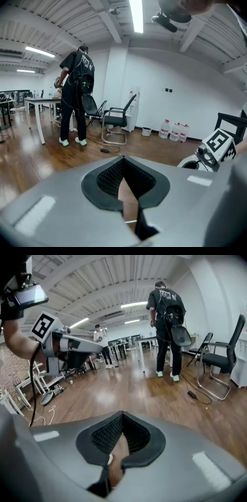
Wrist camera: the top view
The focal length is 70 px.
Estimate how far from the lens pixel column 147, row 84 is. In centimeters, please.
182.0 cm.
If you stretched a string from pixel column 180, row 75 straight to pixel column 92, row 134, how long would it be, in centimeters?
277.5 cm.
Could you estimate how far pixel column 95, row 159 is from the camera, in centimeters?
87.2 cm.
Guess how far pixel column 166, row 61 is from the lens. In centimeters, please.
147.4 cm.
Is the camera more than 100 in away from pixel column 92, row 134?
No.
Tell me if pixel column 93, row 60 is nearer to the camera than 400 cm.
Yes.
